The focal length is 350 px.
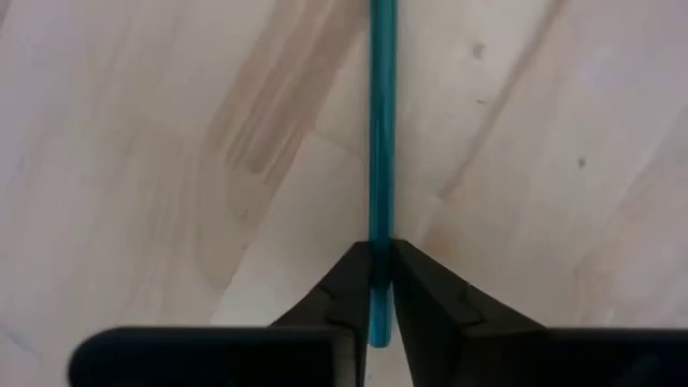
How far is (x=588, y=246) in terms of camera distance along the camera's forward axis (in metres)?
0.100

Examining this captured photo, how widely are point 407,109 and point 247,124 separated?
4.3 centimetres

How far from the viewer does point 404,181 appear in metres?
0.096

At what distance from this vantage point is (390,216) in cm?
9.7

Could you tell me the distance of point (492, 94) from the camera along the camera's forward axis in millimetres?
91

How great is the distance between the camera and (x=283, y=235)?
99mm

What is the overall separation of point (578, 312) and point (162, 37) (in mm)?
140

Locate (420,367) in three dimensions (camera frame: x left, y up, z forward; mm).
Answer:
(-17, -39, 79)

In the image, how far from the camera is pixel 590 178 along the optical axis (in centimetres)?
9.6

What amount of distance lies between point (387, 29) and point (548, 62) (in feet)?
0.141

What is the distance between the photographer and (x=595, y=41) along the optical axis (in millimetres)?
89

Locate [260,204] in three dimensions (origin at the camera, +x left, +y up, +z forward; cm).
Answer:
(2.4, -0.2, 9.7)

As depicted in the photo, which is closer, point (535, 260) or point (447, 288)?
point (447, 288)

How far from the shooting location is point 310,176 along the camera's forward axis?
0.095 meters

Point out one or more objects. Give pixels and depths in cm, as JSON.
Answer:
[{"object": "dark green pencil", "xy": [381, 128], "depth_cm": 9.1}]

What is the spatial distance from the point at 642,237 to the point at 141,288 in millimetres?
147

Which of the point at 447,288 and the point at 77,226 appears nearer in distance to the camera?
the point at 447,288
